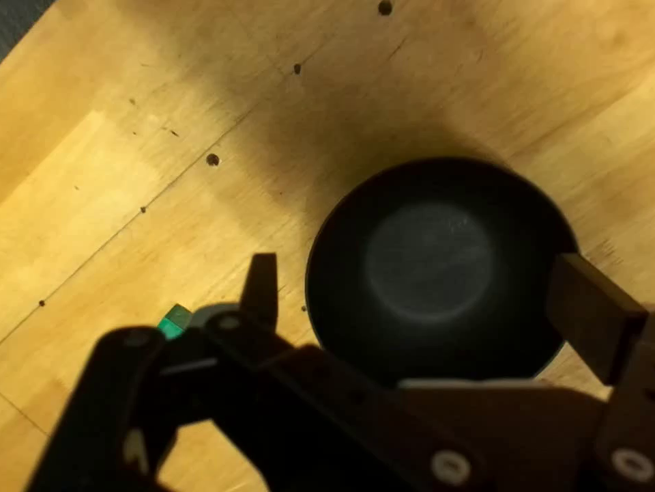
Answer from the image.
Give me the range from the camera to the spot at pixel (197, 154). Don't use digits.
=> Thirty-seven centimetres.
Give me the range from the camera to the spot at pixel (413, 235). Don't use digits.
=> Thirty-seven centimetres.
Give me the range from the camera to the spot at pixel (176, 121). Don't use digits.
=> Thirty-seven centimetres.
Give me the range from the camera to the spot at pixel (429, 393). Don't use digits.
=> Nine centimetres.
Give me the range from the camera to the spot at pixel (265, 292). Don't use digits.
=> Thirteen centimetres.
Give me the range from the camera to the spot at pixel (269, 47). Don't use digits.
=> Thirty-five centimetres.
